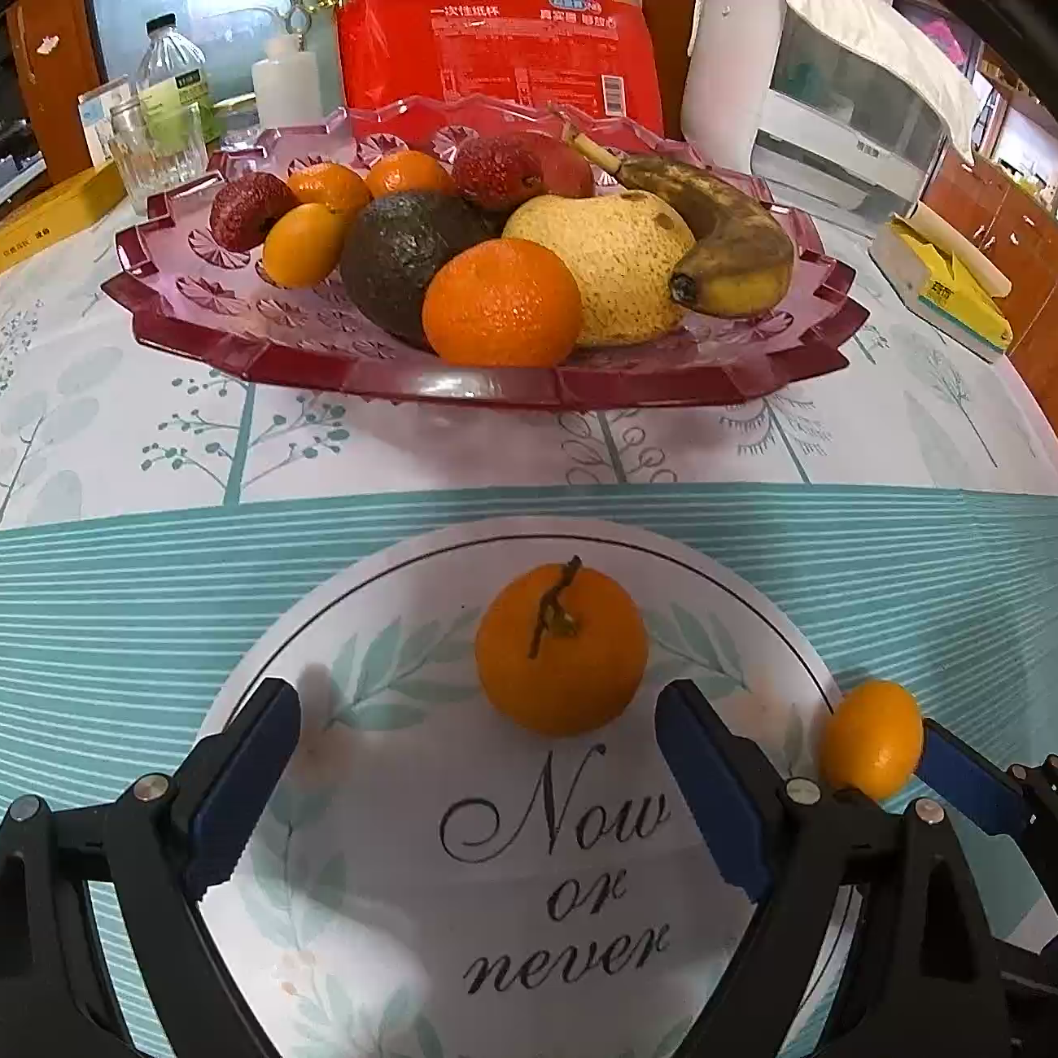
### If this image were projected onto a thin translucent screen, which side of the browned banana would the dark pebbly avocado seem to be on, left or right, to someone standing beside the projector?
left

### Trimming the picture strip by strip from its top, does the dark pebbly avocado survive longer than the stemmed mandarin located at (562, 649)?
no

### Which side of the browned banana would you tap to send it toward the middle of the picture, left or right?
right

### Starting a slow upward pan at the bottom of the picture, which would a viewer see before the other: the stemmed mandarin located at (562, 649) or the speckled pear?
the stemmed mandarin

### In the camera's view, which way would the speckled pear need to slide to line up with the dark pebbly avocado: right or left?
left

